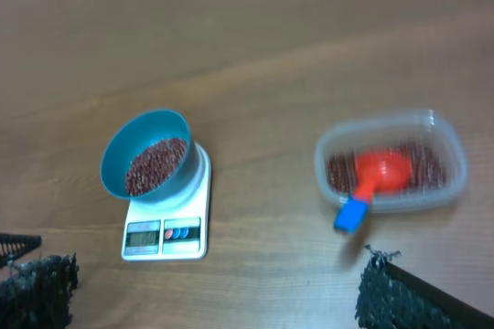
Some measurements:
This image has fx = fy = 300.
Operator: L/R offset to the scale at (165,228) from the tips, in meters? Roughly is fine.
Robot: Laterally, the scale at (165,228) lies away from the gripper tips by 0.09 m left.
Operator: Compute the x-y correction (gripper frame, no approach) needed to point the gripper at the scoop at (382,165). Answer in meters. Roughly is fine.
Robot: The alignment correction needed for the scoop at (382,165) in the end effector's frame is 0.20 m right and 0.09 m down.
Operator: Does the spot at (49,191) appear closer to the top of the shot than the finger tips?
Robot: Yes.
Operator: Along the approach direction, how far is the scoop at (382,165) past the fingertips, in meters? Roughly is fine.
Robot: The approach-axis offset between the TCP and the scoop at (382,165) is 0.27 m.
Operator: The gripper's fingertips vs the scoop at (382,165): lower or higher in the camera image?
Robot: In the camera image, the gripper's fingertips appear lower than the scoop at (382,165).
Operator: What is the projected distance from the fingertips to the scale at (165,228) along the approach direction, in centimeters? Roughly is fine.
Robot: Along where the gripper points, the separation between its tips and the scale at (165,228) is 33 cm.
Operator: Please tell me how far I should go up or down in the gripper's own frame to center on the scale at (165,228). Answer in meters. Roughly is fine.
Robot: The gripper's vertical error to the scale at (165,228), expressed in its own frame, is 0.23 m down.
